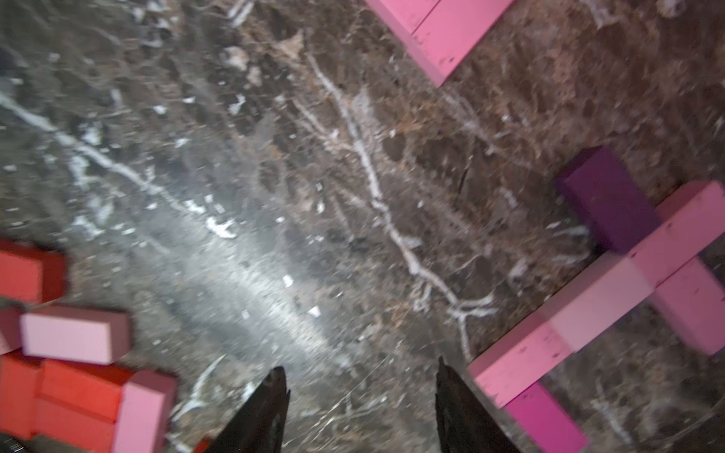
Fingertips to the dark purple block at column 595, row 184: how far? Reply in plain English.
Answer: The gap is 170mm.
Along the approach direction, how far is the light pink block at column 71, row 334 past the fingertips? Reply in plain English.
Answer: I'd say 63mm.
The light pink block at column 71, row 334, left of the hand or right of it? Reply in plain English.
Answer: I'm going with left.
